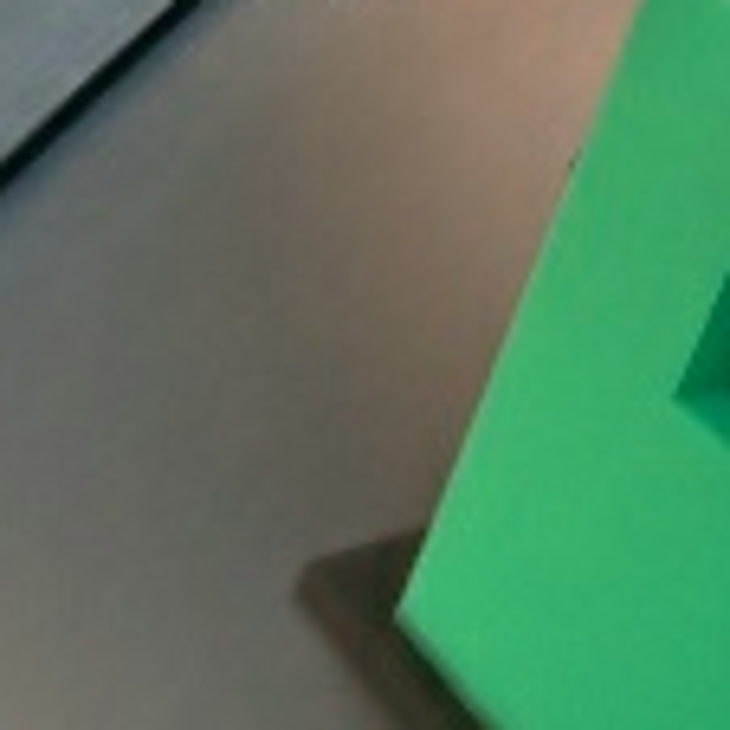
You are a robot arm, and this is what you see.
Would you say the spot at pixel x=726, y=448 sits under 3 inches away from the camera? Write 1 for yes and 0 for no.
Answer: 0
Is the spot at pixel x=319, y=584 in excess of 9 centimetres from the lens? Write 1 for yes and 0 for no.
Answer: 1
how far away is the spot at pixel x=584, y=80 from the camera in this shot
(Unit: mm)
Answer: 267 millimetres or so.
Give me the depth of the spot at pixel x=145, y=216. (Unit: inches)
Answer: Its depth is about 11.1 inches.
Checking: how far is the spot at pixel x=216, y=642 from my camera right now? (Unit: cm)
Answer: Its depth is about 22.6 centimetres.
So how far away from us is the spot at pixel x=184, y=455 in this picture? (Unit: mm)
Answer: Looks like 247 millimetres.
